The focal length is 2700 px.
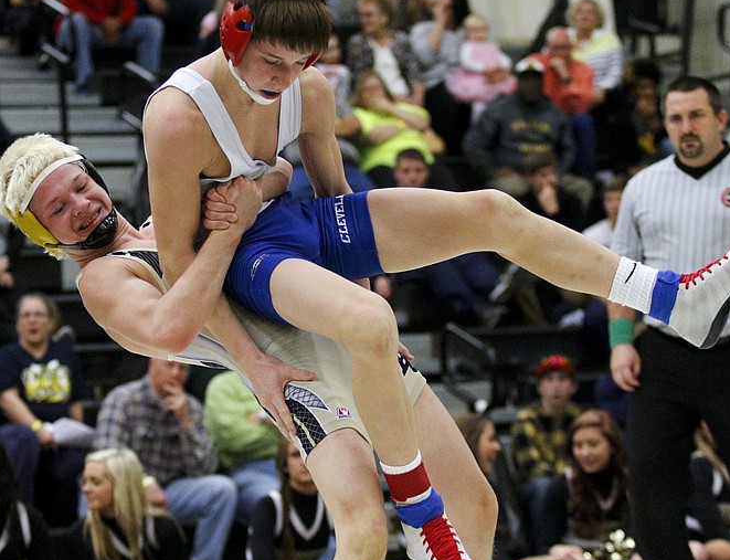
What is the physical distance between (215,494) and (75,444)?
2.31 feet

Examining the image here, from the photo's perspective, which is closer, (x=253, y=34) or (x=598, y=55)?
(x=253, y=34)

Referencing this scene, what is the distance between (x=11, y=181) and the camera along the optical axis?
6.49 metres

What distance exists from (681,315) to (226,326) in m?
1.09

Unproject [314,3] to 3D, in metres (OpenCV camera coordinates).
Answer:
(-0.11, -0.61, 5.95)

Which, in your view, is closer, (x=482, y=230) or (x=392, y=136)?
(x=482, y=230)

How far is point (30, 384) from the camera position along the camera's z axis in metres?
11.9

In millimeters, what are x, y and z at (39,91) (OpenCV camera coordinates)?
(-2050, -1188, 16996)

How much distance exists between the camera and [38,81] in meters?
17.4

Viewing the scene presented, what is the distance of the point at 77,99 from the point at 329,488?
1092 cm

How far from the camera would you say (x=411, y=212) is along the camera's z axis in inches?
251

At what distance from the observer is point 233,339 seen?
251 inches

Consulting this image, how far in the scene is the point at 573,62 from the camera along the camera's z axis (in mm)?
17220

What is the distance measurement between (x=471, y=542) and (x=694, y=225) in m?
2.46

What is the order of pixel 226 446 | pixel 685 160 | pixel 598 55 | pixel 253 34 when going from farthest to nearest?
pixel 598 55 > pixel 226 446 > pixel 685 160 > pixel 253 34

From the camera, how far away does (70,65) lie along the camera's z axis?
1716 centimetres

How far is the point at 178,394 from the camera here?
38.0ft

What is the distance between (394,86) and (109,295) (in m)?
10.0

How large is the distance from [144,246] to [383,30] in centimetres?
965

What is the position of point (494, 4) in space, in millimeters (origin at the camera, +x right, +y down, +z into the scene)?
(1025, -2183, 21403)

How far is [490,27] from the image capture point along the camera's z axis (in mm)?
21478

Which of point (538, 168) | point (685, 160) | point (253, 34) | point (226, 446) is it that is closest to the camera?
point (253, 34)

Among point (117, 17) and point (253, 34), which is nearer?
point (253, 34)
